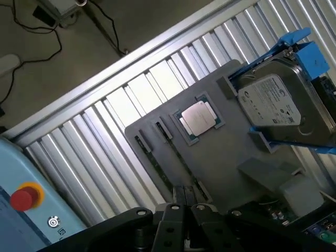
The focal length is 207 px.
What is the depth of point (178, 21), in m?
1.15
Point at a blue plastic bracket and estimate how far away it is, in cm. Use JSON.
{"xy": [310, 52], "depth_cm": 16.3}
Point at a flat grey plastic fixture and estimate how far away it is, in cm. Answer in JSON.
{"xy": [236, 152], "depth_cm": 31.9}
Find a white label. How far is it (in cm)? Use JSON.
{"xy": [273, 102], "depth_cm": 22.8}
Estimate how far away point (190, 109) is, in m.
0.30
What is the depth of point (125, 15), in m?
1.15
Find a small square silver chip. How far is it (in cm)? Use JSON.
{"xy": [198, 118], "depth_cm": 30.3}
